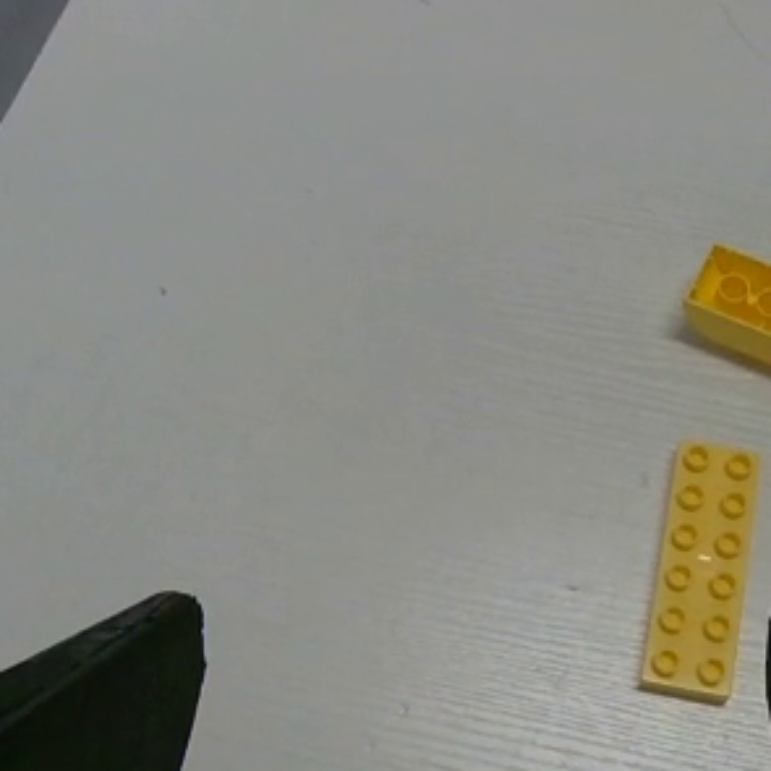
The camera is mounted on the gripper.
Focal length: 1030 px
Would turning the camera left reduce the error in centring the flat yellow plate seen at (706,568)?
No.

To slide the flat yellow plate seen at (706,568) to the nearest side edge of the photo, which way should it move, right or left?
Right.

